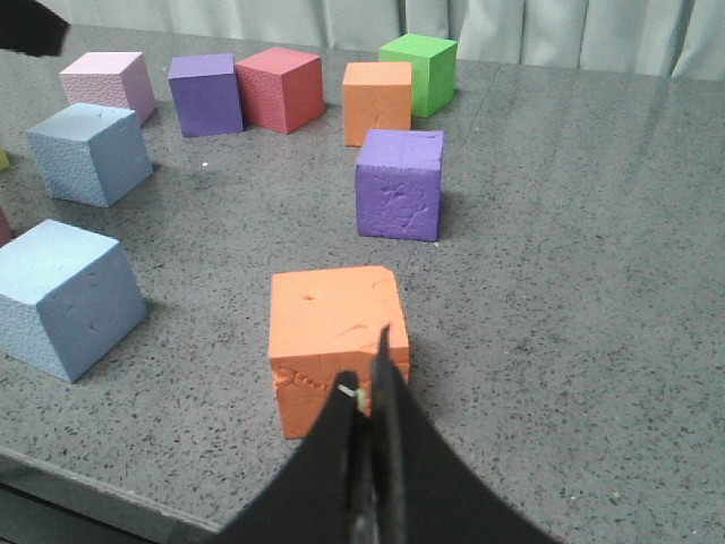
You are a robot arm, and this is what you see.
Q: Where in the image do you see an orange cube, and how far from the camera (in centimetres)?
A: [330, 323], 26 centimeters
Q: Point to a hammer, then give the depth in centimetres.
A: Not in the image
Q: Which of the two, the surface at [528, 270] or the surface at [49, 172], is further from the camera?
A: The surface at [49, 172]
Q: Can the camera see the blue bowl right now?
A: Nope
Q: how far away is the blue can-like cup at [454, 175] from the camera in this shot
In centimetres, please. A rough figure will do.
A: No blue can-like cup in this image
